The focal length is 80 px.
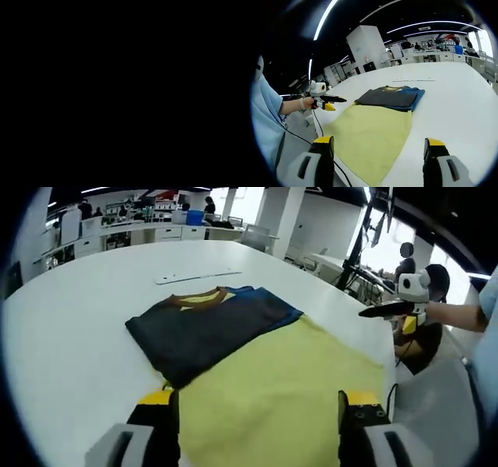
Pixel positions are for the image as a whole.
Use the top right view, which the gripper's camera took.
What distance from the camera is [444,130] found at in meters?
0.148

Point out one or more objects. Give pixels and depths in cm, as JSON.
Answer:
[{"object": "shirt", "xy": [391, 98], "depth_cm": 35.8}]

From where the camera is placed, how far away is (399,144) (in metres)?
0.169

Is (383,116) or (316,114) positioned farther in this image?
(316,114)

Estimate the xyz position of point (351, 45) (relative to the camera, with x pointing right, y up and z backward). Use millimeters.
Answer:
(-1121, 2316, -2838)

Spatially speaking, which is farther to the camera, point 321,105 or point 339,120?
point 339,120

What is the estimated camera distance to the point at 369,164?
5.75 inches

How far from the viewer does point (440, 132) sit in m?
0.149

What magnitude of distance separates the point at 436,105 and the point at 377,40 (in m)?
3.418

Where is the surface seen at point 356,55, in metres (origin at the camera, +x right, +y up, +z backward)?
(-0.898, 1.821, -3.012)

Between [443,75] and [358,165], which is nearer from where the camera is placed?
[358,165]

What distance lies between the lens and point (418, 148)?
14.5 centimetres

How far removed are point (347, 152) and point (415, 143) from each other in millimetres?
187

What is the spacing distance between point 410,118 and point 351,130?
20.3cm

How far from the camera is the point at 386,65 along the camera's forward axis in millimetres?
2969

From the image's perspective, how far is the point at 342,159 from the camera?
17.2cm

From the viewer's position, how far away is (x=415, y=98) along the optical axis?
29.1cm

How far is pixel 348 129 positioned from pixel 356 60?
3.465m
